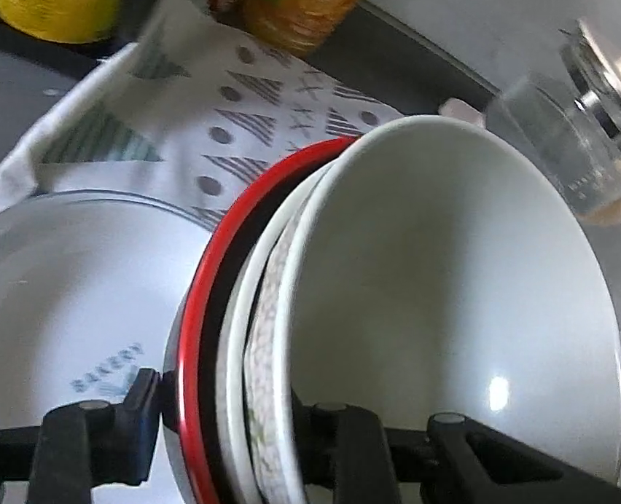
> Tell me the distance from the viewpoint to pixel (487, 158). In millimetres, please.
approximately 173 mm
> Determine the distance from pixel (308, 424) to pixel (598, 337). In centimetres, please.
approximately 13.1 cm
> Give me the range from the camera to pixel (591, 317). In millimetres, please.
approximately 182 mm
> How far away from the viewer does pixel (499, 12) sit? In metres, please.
approximately 0.479 m
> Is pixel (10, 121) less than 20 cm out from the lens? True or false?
false
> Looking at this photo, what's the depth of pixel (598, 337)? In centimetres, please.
approximately 17.9 cm
